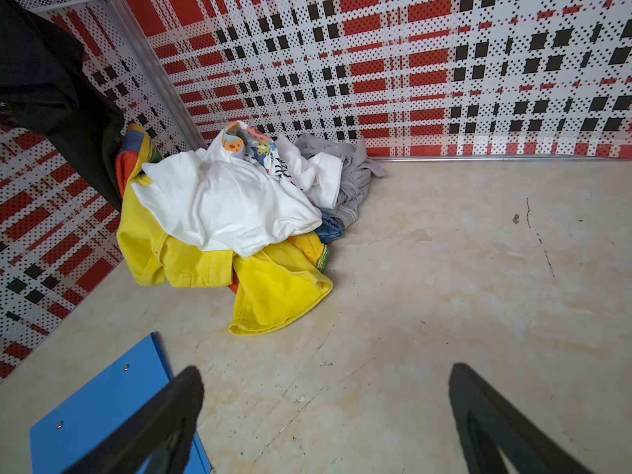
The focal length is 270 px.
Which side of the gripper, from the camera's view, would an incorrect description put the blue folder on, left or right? Right.
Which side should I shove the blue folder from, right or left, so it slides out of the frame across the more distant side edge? Left.
